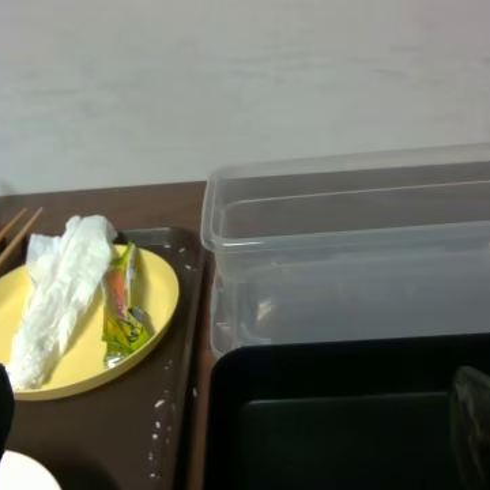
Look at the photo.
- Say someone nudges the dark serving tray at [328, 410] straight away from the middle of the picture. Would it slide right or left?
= right
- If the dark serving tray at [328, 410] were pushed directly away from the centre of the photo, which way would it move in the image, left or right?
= right
